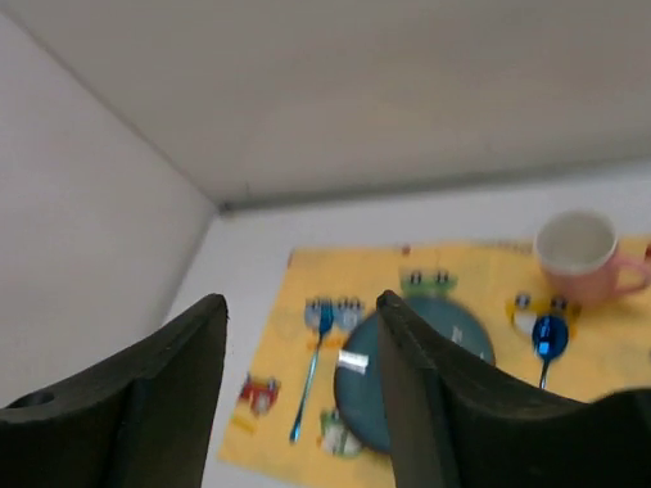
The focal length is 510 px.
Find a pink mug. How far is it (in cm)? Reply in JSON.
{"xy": [582, 262], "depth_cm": 58.8}
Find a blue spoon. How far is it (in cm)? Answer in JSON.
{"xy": [325, 313], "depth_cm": 83.4}
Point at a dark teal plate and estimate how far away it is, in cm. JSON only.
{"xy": [360, 403], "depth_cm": 68.2}
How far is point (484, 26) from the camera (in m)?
0.581
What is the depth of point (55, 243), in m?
0.869
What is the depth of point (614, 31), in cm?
54.5
